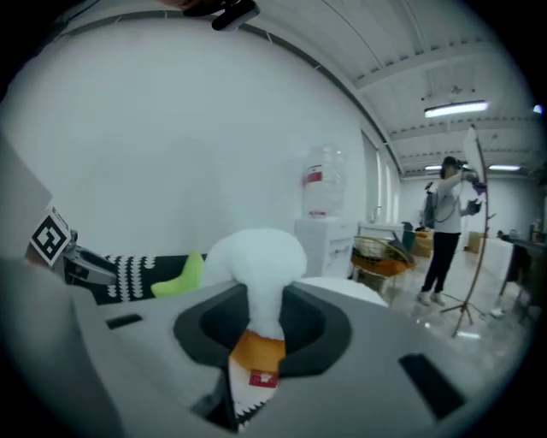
Input: What's the range from the camera to the spot at (x=190, y=159)?
Output: It's about 0.544 m away.
Input: ok so the white pillow at (x=255, y=257) and the spot at (x=180, y=173), which one is further away from the camera in this shot
Output: That's the spot at (x=180, y=173).
Input: Tell me how far into the scene the spot at (x=351, y=273) sits, measured from the camera.
Output: I'd estimate 1.492 m.
Input: Give me the range from the camera to the spot at (x=259, y=265).
Output: It's 0.089 m away.
Input: What distance is there between the white pillow at (x=255, y=257) and the spot at (x=351, y=273)?
Output: Best guess: 1.950 m.
Input: What depth does the camera see the spot at (x=314, y=104) at?
Output: That's 0.963 m.
Input: Between the spot at (x=369, y=183) and the spot at (x=211, y=188), what's closest to the camera?
Output: It looks like the spot at (x=211, y=188) is nearer.
